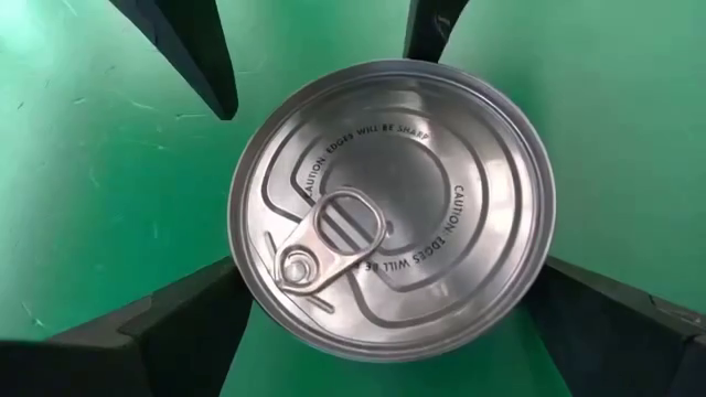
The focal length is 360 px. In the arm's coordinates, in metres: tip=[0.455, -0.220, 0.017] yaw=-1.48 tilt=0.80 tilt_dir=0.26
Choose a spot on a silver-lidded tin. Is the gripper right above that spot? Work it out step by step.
Silver-lidded tin: at (398, 136)
Spot straight below the gripper: (389, 263)
Gap right in the picture ~ 0.007 m
Gap up in the picture ~ 0.021 m
Picture right, in the arm's axes = (cos(yaw), sin(yaw)) = (cos(-1.48), sin(-1.48)) = (0.091, -0.996)
Picture up, in the arm's axes = (-sin(yaw), cos(yaw)) = (0.996, 0.091)
Move = gap right * picture right + gap up * picture up = 0.007 * (0.091, -0.996) + 0.021 * (0.996, 0.091) = (0.022, -0.005) m
New position = tip + move = (0.455, -0.220) + (0.022, -0.005) = (0.477, -0.225) m
Length of the move = sqrt(0.022**2 + (-0.005)**2) = 0.023 m
Lined up (within 0.02 m)? 0.023 >= 0.02, so no
